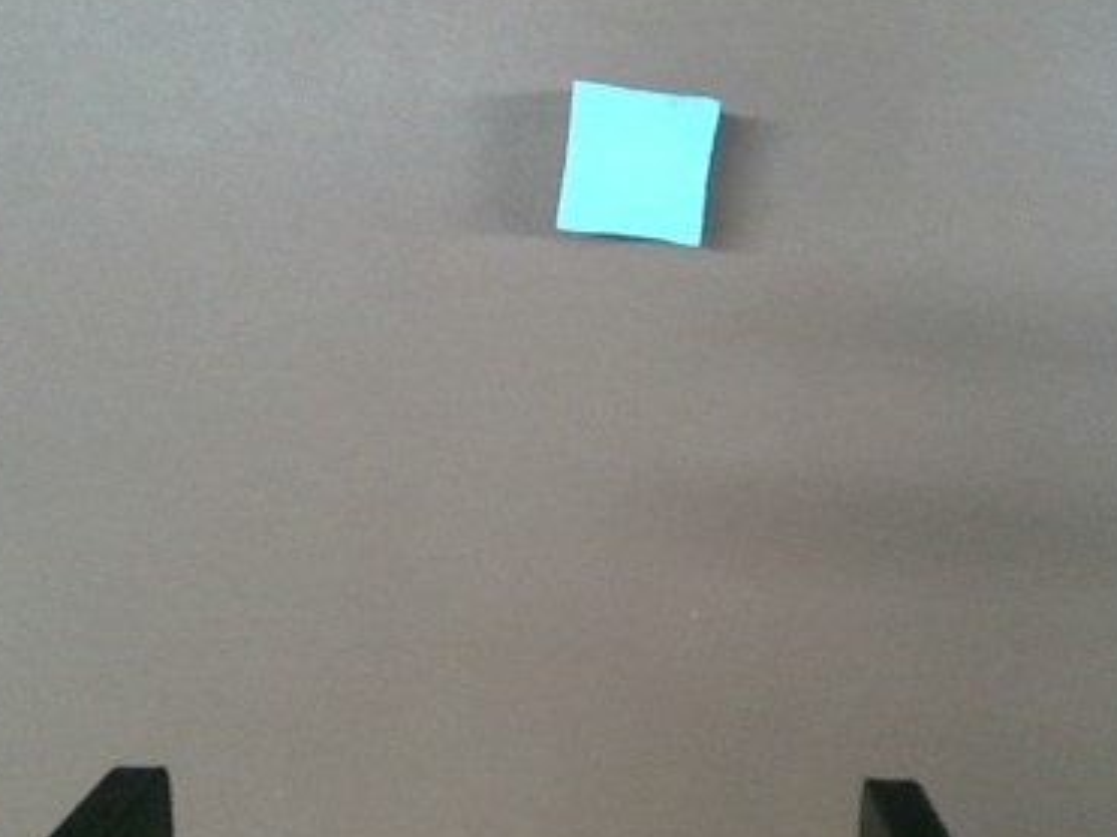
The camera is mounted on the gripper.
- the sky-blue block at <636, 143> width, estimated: 57 millimetres
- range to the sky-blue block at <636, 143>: 467 millimetres
